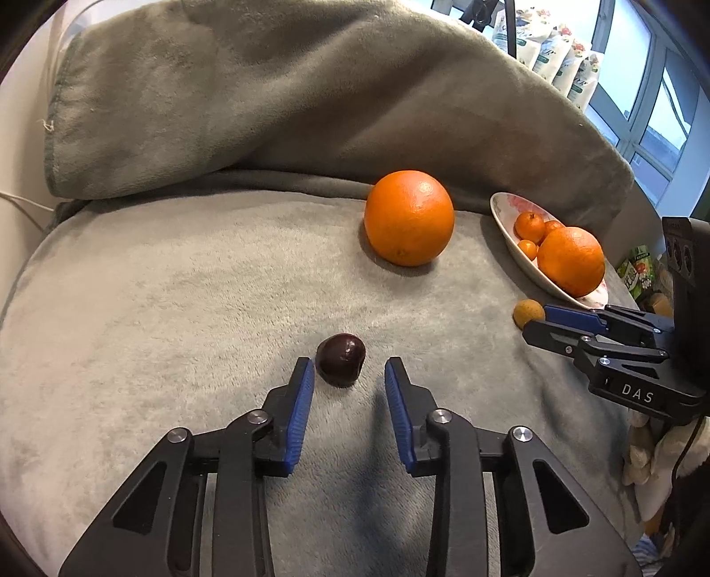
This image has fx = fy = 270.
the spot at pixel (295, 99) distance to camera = 16 centimetres
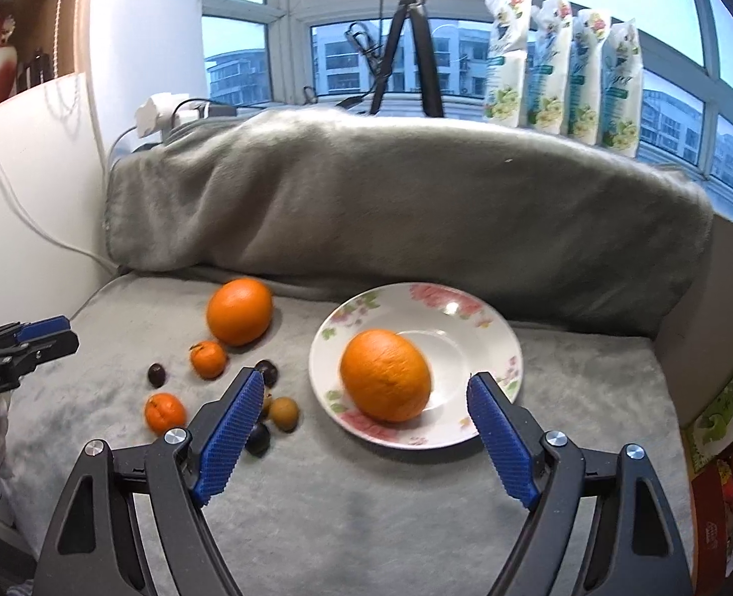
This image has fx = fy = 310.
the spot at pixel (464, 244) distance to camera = 28 centimetres
